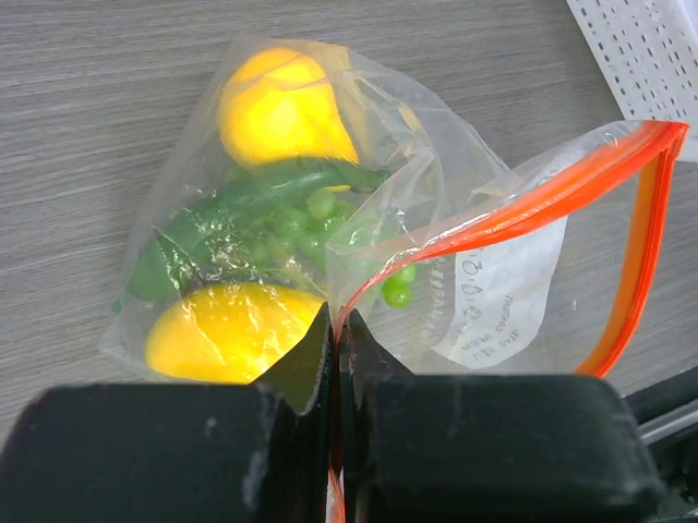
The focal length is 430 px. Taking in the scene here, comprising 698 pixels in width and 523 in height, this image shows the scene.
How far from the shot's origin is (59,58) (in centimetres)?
25.6

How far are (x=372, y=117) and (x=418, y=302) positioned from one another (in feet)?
0.438

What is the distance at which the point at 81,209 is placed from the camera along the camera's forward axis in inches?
10.21

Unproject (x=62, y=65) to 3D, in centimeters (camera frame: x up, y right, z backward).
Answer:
(12.0, -17.4, -25.6)

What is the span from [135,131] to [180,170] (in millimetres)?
37

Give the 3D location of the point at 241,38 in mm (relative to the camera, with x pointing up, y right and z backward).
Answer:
(152, -73, -286)

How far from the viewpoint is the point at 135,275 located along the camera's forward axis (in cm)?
25.4

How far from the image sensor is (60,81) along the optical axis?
256 mm

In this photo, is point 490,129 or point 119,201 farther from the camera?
point 490,129

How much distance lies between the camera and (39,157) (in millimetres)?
253

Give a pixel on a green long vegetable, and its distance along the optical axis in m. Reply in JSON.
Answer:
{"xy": [240, 207], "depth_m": 0.260}

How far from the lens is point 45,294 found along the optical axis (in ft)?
0.832

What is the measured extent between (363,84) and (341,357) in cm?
24.7

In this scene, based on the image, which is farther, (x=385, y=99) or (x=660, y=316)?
(x=660, y=316)

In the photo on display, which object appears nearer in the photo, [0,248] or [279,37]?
[0,248]

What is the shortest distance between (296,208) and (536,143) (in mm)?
218

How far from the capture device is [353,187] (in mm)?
280

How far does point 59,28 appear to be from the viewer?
256 mm
